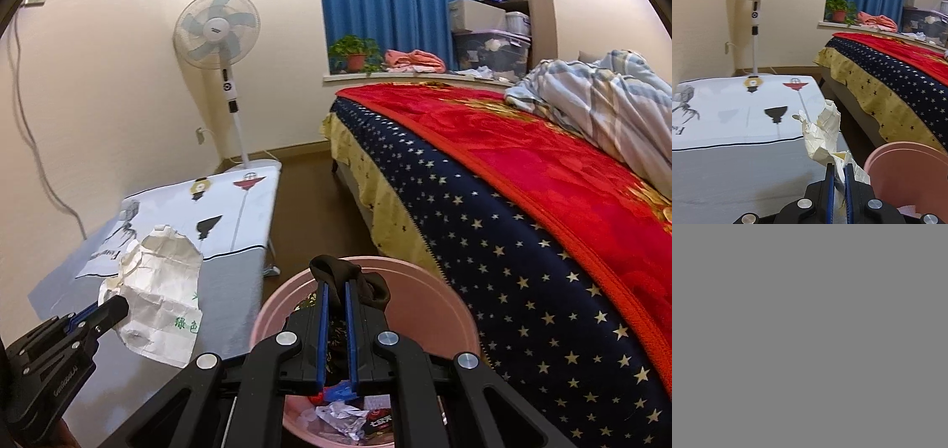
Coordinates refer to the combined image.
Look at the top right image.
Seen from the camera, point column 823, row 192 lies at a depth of 0.086 metres.
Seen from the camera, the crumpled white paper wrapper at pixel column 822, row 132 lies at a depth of 0.153 metres.
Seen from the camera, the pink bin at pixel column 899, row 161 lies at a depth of 0.349 metres.
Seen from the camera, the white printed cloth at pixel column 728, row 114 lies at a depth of 0.399 metres.
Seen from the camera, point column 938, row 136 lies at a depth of 0.335 metres.
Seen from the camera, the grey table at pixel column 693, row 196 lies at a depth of 0.204 metres.
